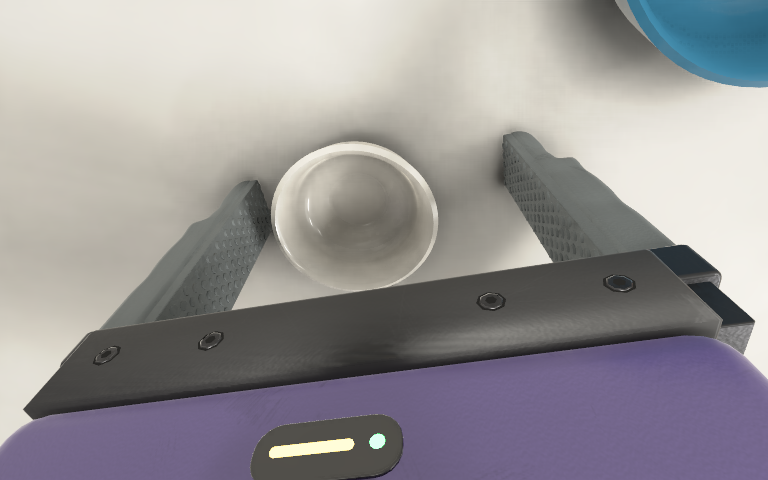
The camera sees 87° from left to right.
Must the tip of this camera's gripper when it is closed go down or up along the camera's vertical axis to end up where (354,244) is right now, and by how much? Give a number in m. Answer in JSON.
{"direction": "down", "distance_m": 0.028}

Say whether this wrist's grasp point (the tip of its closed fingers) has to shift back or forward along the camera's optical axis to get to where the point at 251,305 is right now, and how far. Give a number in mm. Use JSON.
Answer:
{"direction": "forward", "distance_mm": 38}

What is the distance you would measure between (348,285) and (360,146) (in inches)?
2.44

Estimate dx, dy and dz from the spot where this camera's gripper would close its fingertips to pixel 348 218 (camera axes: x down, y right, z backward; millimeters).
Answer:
(16, -15, -2)

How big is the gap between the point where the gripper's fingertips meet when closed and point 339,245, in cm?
3.5

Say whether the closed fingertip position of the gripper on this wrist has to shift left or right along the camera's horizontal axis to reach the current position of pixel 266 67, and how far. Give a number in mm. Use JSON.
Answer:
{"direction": "left", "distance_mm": 45}

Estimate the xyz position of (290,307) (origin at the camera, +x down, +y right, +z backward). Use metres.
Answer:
(0.013, -0.018, -0.078)

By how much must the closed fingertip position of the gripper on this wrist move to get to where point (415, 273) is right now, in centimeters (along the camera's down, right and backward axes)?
(4.3, 1.7, -2.6)

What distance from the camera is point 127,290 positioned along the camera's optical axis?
21.7 centimetres

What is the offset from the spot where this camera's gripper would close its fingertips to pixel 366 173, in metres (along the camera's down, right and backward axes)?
(-0.002, -0.006, 0.010)

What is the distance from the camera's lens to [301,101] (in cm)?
16.6

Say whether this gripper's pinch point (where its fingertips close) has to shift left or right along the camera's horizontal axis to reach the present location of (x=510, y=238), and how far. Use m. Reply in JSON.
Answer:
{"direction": "right", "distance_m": 0.063}

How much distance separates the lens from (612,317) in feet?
0.199

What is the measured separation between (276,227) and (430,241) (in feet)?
0.201

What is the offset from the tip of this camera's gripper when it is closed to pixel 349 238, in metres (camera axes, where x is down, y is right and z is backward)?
(0.025, -0.015, -0.004)

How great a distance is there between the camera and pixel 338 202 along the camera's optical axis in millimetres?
182

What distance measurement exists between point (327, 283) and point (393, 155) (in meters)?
0.063

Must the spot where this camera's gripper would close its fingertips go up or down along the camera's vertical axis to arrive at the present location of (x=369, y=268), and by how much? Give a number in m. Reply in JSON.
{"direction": "down", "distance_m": 0.039}

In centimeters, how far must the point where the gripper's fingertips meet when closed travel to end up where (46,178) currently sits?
15.2

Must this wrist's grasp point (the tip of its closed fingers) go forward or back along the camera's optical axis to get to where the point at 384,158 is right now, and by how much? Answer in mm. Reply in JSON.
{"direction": "back", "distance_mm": 38}
